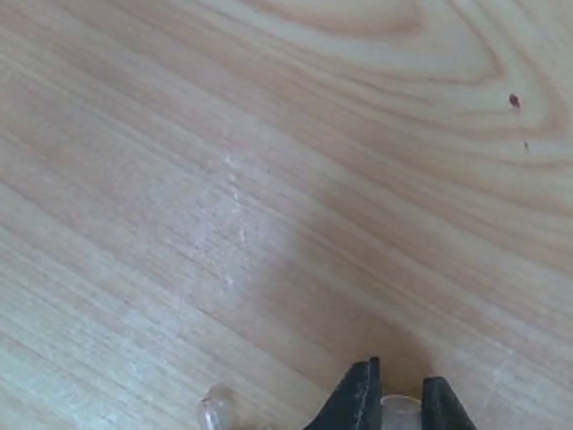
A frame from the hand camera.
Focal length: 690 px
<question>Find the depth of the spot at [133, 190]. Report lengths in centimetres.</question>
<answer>Approx. 14.9 centimetres</answer>
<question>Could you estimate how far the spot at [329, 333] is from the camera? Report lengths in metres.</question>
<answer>Approx. 0.148 metres</answer>
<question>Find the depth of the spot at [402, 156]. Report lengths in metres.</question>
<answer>Approx. 0.145 metres</answer>
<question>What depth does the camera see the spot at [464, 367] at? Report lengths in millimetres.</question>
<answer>Approx. 146 millimetres</answer>
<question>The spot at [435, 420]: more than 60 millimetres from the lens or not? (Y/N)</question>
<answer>Y</answer>
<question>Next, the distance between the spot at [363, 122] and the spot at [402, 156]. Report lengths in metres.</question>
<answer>Approx. 0.011 metres</answer>
